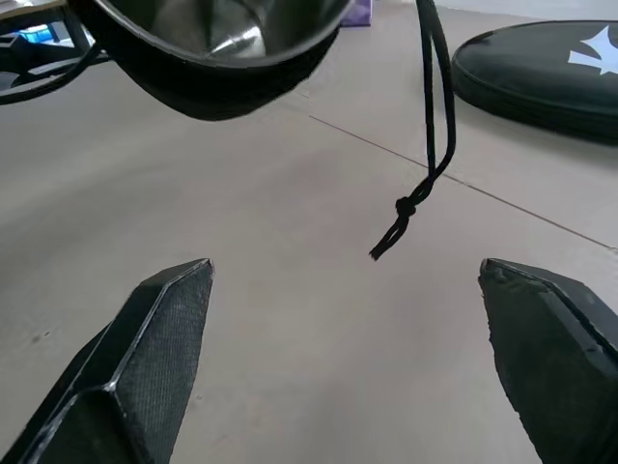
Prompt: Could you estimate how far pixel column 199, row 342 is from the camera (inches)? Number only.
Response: 3.5

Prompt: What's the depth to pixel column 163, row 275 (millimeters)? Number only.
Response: 82

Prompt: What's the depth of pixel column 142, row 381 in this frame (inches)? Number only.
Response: 2.4

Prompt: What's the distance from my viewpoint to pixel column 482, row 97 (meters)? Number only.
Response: 0.300

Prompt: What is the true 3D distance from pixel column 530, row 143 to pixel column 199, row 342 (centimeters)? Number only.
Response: 26.7

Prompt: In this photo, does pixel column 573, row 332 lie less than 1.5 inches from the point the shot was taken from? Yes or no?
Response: No

